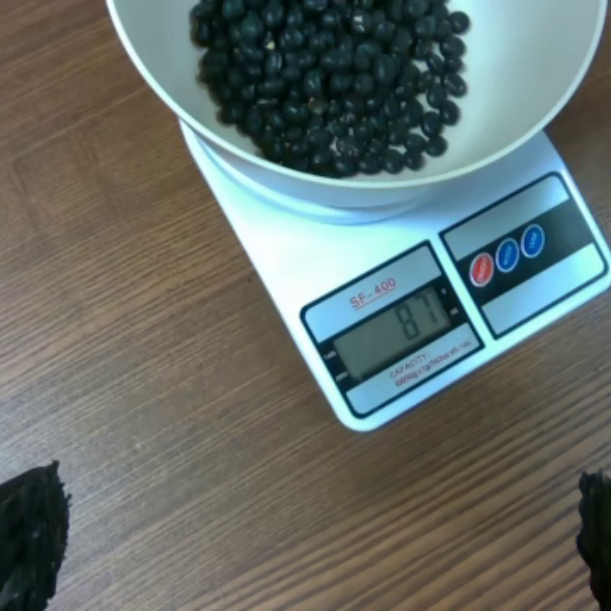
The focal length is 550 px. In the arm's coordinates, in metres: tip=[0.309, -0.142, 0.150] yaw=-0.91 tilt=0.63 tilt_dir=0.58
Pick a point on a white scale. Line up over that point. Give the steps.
White scale: pixel (411, 294)
Spot straight below the gripper: (314, 439)
Offset right in the picture ≈ 0.043 m
Offset up in the picture ≈ 0.064 m
Picture right, in the arm's axes = (cos(yaw), sin(yaw)) = (cos(-0.91), sin(-0.91)) = (0.614, -0.790)
Picture up, in the arm's axes = (-sin(yaw), cos(yaw)) = (0.790, 0.614)
Move = offset right × picture right + offset up × picture up = 0.043 × (0.614, -0.790) + 0.064 × (0.790, 0.614) = (0.077, 0.005) m
New position = tip + move = (0.309, -0.142) + (0.077, 0.005) = (0.386, -0.137) m
Length of the move = √(0.077² + 0.005²) = 0.077 m
Already lined up (within 0.02 m)? 0.077 ≥ 0.02, so no
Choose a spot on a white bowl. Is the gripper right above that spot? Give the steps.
White bowl: pixel (532, 36)
Spot straight below the gripper: (314, 439)
Offset right in the picture ≈ 0.083 m
Offset up in the picture ≈ 0.161 m
Picture right, in the arm's axes = (cos(yaw), sin(yaw)) = (cos(-0.91), sin(-0.91)) = (0.614, -0.790)
Picture up, in the arm's axes = (-sin(yaw), cos(yaw)) = (0.790, 0.614)
Move = offset right × picture right + offset up × picture up = 0.083 × (0.614, -0.790) + 0.161 × (0.790, 0.614) = (0.178, 0.033) m
New position = tip + move = (0.309, -0.142) + (0.178, 0.033) = (0.487, -0.109) m
Length of the move = √(0.178² + 0.033²) = 0.181 m
Lined up (within 0.02 m)? 0.181 ≥ 0.02, so no
